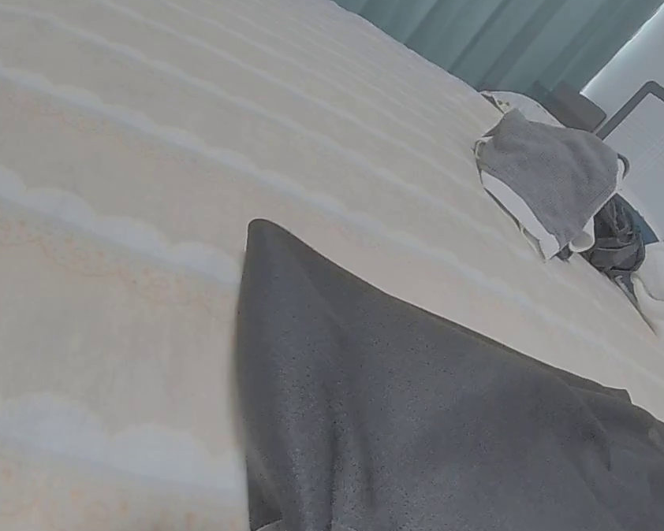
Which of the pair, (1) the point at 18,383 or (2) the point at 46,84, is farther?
(2) the point at 46,84

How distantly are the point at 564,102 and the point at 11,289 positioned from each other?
1870 mm

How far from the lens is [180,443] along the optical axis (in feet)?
0.320

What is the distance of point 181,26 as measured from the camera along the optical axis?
308 millimetres

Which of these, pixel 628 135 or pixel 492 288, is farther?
pixel 628 135

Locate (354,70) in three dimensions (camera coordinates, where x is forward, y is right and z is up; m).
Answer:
(0.502, 0.030, 0.247)

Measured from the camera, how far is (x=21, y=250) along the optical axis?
0.354ft

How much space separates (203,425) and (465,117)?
763mm

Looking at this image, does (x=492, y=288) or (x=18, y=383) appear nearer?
(x=18, y=383)

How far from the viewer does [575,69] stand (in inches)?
60.80

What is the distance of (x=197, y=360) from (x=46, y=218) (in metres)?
0.072

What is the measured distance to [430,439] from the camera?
0.447 ft

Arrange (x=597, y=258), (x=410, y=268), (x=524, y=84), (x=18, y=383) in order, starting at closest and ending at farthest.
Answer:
1. (x=18, y=383)
2. (x=410, y=268)
3. (x=597, y=258)
4. (x=524, y=84)

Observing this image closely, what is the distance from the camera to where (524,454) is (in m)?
0.157

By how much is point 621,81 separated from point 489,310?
67.19 inches

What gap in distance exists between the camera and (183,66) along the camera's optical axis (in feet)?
0.829

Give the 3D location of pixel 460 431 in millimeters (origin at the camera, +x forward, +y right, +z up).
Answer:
(146, 50, -62)

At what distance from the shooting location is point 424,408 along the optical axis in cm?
14.4

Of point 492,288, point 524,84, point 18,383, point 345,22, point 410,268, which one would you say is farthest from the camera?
point 524,84

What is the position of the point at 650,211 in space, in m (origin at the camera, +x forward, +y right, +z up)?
(1.044, 0.936, 0.184)

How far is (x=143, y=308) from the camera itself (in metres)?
0.120

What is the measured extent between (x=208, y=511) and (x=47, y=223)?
106 millimetres

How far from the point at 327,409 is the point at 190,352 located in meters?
0.045
